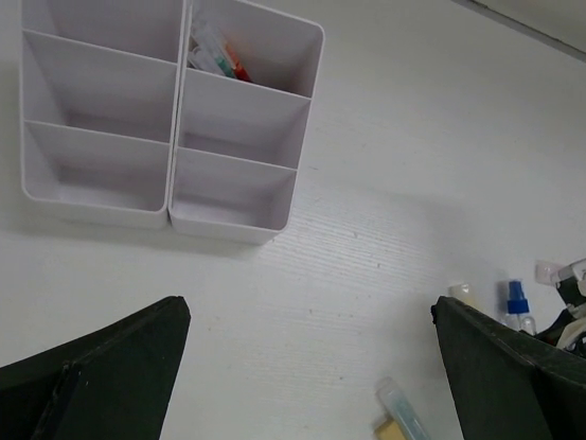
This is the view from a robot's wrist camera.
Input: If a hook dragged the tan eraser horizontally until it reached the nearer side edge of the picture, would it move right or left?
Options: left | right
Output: right
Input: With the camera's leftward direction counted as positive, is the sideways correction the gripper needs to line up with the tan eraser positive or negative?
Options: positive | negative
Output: negative
